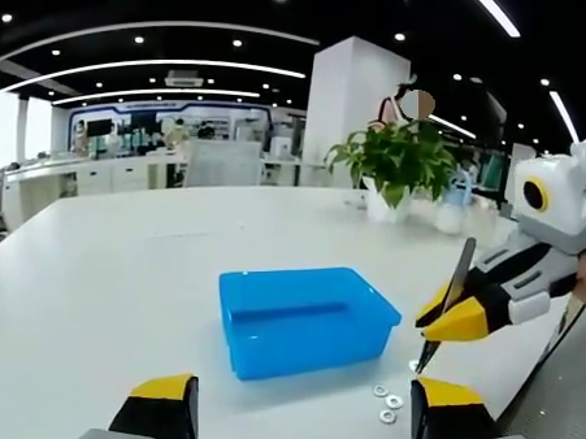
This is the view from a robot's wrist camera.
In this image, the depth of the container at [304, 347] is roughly 0.7 feet.
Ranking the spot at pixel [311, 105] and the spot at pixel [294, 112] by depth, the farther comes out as the spot at pixel [294, 112].
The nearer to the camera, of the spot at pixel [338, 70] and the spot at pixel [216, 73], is the spot at pixel [338, 70].
